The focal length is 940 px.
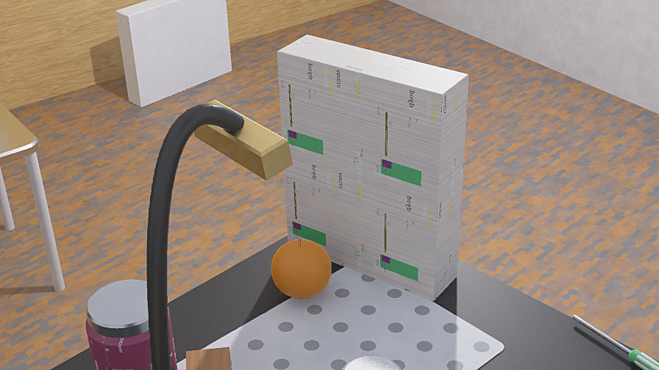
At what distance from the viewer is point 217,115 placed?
66.4cm

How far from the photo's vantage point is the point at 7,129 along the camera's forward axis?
2.406m

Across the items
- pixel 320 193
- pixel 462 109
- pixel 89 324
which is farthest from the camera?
pixel 320 193

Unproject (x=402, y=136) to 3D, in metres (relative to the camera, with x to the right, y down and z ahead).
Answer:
(0.075, -0.049, 0.955)

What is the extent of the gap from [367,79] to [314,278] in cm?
22.4

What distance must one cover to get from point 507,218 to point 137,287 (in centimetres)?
207.6

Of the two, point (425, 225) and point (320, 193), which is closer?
point (425, 225)

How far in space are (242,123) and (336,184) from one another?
367 millimetres

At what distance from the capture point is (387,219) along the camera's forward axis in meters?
1.020

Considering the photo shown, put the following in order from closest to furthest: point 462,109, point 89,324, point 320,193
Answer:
point 89,324, point 462,109, point 320,193

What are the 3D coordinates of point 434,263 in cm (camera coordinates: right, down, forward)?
(11.3, 8.5, 100.9)

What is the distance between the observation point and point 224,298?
105.0cm

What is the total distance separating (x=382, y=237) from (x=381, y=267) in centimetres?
4.2

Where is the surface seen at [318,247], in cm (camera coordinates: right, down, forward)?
(-1.3, 6.8, 103.0)

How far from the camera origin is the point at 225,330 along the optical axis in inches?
39.46

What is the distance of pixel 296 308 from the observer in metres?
1.029

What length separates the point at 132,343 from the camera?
2.761 feet

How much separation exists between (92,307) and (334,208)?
31.3 centimetres

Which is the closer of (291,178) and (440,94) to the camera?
(440,94)

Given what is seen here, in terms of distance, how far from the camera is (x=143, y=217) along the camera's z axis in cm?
287.9

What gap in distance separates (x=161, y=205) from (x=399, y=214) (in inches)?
15.53

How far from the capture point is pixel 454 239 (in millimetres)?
1036
